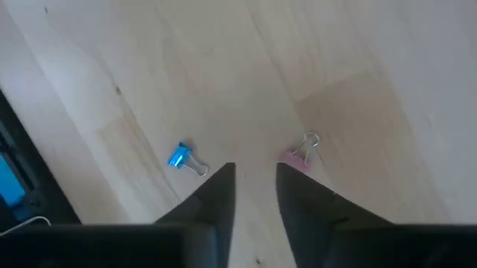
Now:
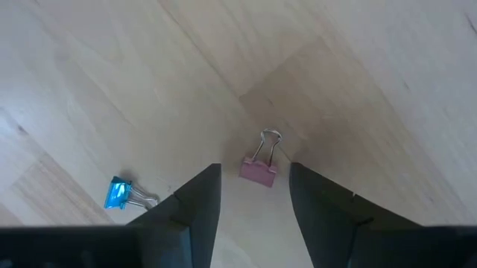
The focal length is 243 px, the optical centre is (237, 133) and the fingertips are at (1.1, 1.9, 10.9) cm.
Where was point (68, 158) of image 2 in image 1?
[147, 122]
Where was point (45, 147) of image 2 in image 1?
[132, 107]
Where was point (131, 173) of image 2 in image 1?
[192, 142]
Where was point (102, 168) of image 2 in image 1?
[170, 133]
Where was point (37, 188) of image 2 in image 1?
[116, 138]
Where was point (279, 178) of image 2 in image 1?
[309, 171]
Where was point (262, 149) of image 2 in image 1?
[302, 147]
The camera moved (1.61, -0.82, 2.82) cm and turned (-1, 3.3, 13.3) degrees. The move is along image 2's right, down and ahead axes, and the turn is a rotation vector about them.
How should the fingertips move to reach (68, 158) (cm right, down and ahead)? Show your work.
In image 1: (147, 122)
Lens distortion: small
Corrected for the turn = (147, 122) rotated by (1, -3.3, -13.3) degrees = (130, 141)
Parallax in x = 130 - 68 = 62 px
Pixels from centre = 130 - 237 = -107 px
Depth = (focal length · move right - pixels from centre · move ahead) / parallax = (243 · 1.61 - (-107) · 2.82) / 62 = (391.23 - (-301.74)) / 62 = 692.97 / 62 = 11.2 cm
Right of the camera = (x - centre x) · depth / focal length = (68 - 237) · 11.2 / 243 = -7.8 cm
Down from the camera = (y - centre y) · depth / focal length = (158 - 133) · 11.2 / 243 = 1.2 cm
Offset = (right, down, depth) - fingertips = (-7.8, 1.2, 11.2) - (1.1, 1.9, 10.9) = (-8.9, -0.7, 0.3) cm
If I closed now, would that point be between the fingertips? no
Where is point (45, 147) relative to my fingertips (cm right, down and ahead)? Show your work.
In image 1: (132, 107)
Lens distortion: small
Corrected for the turn = (132, 107) rotated by (1, -3.3, -13.3) degrees = (111, 129)
Parallax in x = 111 - 45 = 66 px
Pixels from centre = 111 - 237 = -126 px
Depth = (focal length · move right - pixels from centre · move ahead) / parallax = (243 · 1.61 - (-126) · 2.82) / 66 = (391.23 - (-355.32)) / 66 = 746.55 / 66 = 11.3 cm
Right of the camera ≈ -9.1 cm
Down from the camera ≈ 0.7 cm
Offset = (right, down, depth) - fingertips = (-9.1, 0.7, 11.3) - (1.1, 1.9, 10.9) = (-10.2, -1.2, 0.4) cm
If I closed now, would that point be between the fingertips? no
